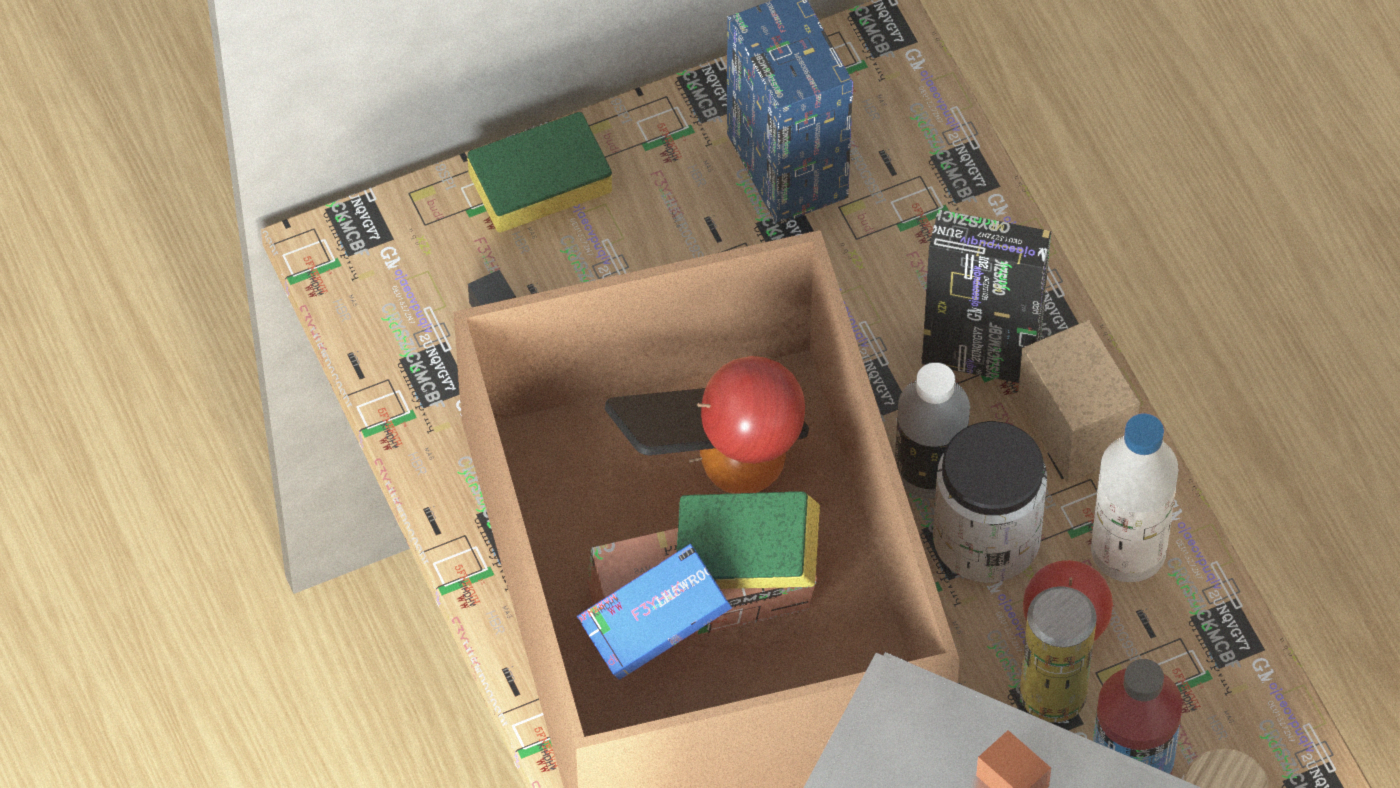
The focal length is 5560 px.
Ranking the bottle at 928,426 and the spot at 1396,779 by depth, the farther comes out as the spot at 1396,779.
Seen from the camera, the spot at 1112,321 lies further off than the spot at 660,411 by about ninety-three centimetres.
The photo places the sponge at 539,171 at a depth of four hundred sixty-one centimetres.
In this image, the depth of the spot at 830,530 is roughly four hundred forty-seven centimetres.
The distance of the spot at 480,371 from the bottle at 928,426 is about thirty-six centimetres.
